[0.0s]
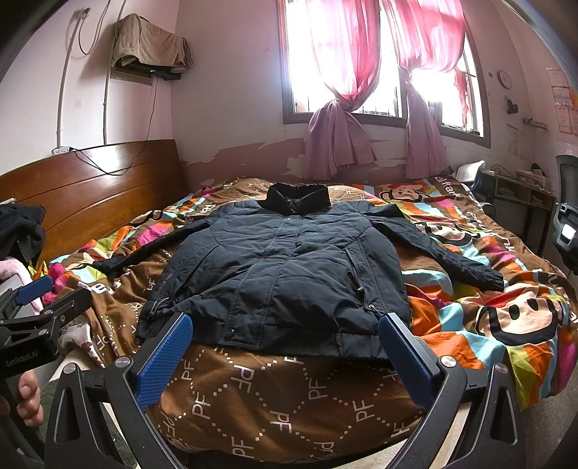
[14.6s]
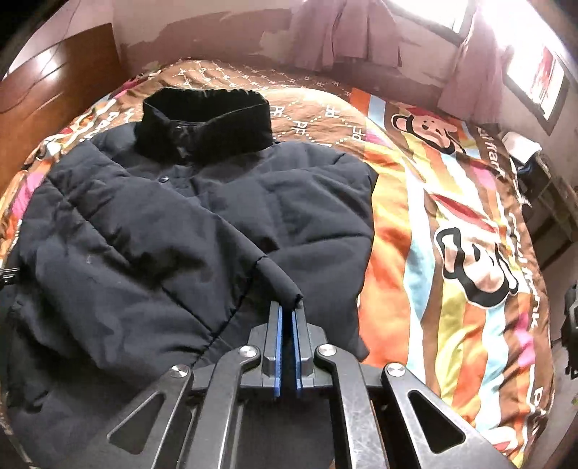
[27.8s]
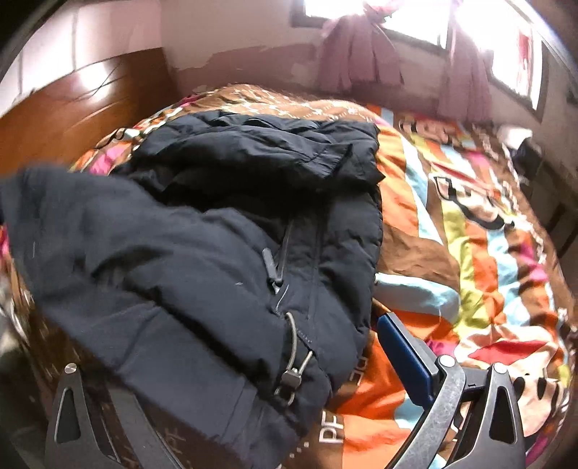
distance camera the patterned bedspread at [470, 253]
The depth is 34.1 cm.
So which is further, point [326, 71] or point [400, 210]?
Point [326, 71] is further.
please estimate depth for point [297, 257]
Roughly 23.3 cm from the viewpoint.
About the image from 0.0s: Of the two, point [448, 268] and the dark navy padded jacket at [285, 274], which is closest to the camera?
That would be the dark navy padded jacket at [285, 274].
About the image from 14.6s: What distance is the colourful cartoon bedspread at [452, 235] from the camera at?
33.0 cm from the camera.
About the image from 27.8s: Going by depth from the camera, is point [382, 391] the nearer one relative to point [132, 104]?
Yes.
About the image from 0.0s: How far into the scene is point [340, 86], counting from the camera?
That's 115.7 cm.
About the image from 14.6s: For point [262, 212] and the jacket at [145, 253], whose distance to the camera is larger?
Point [262, 212], by depth.
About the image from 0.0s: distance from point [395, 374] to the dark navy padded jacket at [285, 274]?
Around 22.8 cm.
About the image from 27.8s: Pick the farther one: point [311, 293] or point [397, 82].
It would be point [397, 82].
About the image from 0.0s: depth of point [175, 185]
Its depth is about 145.1 cm.
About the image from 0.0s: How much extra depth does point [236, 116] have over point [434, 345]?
111.8 cm more distance.
